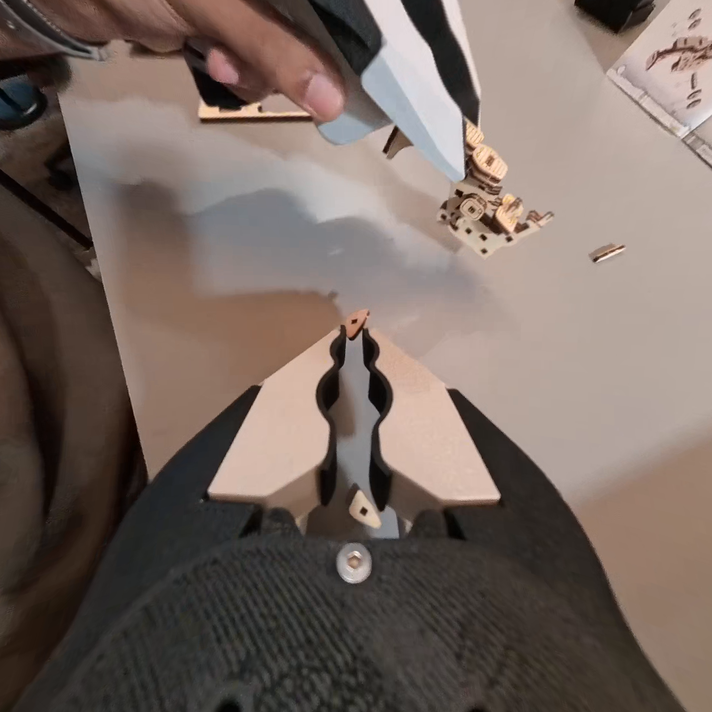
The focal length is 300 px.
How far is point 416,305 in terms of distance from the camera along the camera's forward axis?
18.5 cm

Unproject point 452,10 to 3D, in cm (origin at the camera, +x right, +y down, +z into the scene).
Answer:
(3.9, -14.1, 12.2)

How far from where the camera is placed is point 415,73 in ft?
0.357

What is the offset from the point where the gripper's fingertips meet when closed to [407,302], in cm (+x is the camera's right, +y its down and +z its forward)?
(3.2, -1.9, 3.3)

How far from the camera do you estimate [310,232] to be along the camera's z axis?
0.661 ft

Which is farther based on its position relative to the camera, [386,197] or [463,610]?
[386,197]

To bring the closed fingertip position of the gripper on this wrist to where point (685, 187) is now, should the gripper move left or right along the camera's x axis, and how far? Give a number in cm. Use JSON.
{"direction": "right", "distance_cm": 23.5}

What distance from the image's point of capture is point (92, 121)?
0.234 metres

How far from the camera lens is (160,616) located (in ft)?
0.144

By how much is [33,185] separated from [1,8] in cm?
151.9

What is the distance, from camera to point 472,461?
72 mm

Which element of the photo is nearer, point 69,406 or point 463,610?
point 463,610

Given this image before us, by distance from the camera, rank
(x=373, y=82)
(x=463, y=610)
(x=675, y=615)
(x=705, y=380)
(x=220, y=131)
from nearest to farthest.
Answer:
(x=463, y=610)
(x=373, y=82)
(x=675, y=615)
(x=705, y=380)
(x=220, y=131)

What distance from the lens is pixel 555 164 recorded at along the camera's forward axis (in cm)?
22.1

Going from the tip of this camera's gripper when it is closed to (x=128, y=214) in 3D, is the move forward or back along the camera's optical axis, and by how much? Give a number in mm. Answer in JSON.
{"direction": "forward", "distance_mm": 53}

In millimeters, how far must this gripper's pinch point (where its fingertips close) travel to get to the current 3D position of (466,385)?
71

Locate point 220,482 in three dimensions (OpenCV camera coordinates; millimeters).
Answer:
(-30, 28, 66)

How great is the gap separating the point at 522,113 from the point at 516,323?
186mm

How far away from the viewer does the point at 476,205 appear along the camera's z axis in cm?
14.9

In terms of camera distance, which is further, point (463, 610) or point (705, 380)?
point (705, 380)

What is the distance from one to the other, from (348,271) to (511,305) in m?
0.104

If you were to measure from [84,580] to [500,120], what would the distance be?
1.295ft

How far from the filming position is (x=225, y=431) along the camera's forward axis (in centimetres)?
7.9

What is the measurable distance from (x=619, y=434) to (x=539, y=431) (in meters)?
0.043

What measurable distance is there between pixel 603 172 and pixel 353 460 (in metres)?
0.270

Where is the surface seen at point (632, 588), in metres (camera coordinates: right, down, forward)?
(0.127, 0.107, 0.138)

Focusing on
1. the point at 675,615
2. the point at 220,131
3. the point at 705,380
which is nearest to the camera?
the point at 675,615
